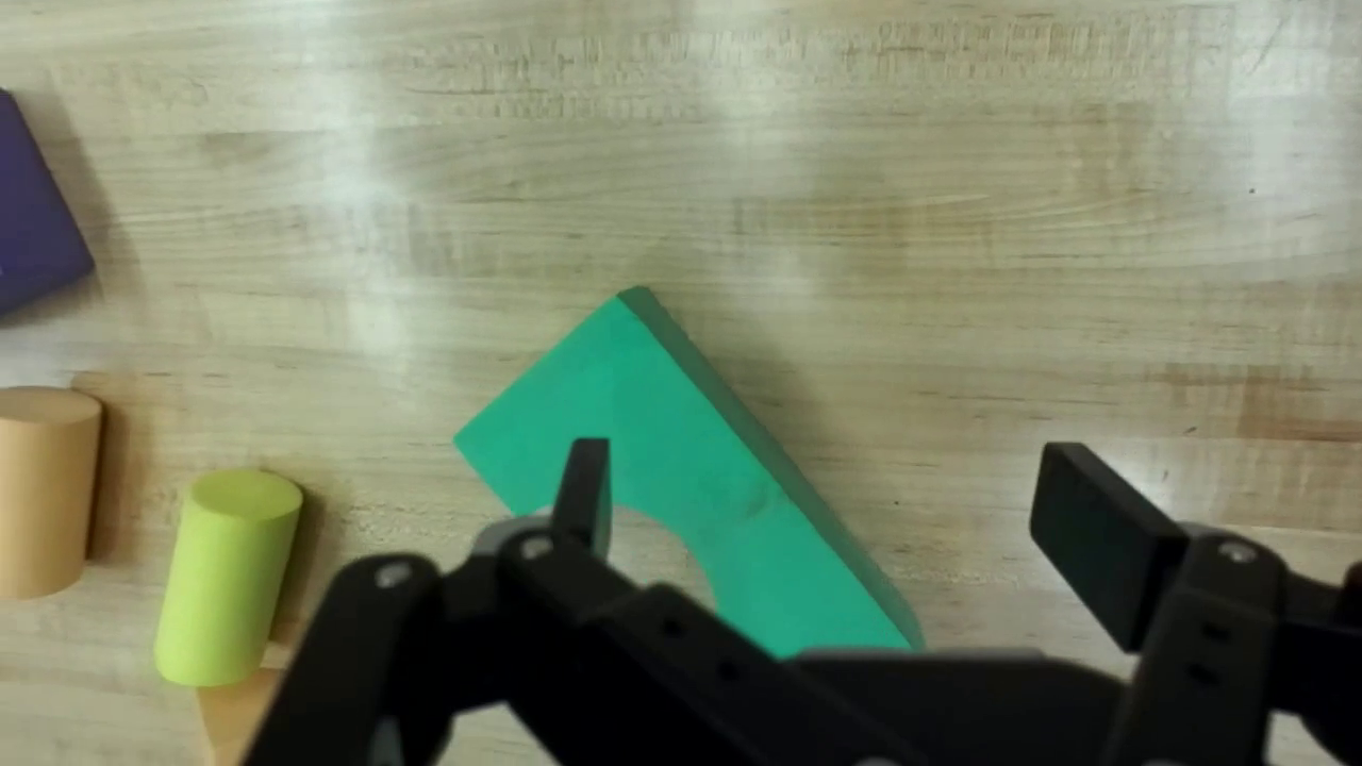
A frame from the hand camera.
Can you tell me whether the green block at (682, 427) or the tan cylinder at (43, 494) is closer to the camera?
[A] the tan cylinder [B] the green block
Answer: B
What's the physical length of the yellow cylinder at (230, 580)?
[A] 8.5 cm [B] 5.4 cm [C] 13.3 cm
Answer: A
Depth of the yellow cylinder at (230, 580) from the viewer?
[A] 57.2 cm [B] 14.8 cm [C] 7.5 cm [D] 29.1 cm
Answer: D
